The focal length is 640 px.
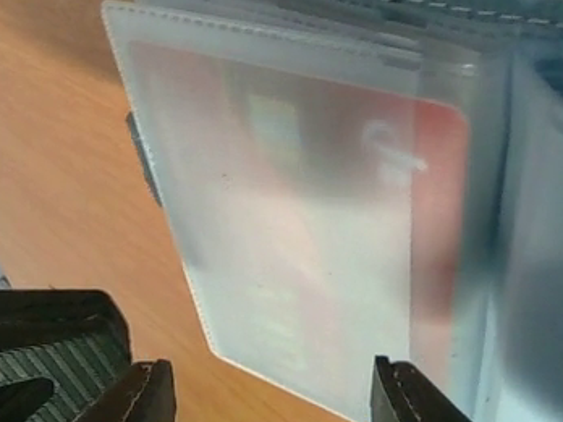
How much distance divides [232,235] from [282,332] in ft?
0.087

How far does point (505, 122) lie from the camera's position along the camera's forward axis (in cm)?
7.5

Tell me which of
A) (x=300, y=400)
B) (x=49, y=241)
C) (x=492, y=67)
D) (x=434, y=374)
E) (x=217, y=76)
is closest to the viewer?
(x=492, y=67)

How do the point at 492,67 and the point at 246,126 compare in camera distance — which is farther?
the point at 246,126

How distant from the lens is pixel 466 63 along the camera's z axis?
7.1 centimetres

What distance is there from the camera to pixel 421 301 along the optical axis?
10.1 cm

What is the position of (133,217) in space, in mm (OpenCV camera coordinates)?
(-52, 2, 223)

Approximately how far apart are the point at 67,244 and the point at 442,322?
26.6cm

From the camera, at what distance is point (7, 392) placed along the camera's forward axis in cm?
13.7

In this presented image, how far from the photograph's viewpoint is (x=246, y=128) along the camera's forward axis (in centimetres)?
9.5

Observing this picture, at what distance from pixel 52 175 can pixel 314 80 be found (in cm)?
21.7

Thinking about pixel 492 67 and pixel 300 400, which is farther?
pixel 300 400

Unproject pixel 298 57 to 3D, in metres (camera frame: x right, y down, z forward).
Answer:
(0.002, -0.020, 0.081)

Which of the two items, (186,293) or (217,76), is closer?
(217,76)

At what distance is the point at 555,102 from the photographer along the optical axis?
0.069m

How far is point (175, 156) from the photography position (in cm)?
11.0

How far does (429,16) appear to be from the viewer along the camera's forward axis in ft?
0.263

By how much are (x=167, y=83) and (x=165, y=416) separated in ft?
0.166

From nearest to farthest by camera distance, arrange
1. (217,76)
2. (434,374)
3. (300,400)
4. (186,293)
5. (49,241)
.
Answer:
(217,76) → (434,374) → (300,400) → (186,293) → (49,241)

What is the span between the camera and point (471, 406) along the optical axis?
116 millimetres

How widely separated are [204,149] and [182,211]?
21 mm

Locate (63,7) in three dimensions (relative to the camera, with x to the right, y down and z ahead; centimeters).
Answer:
(-5.9, -5.5, 16.7)
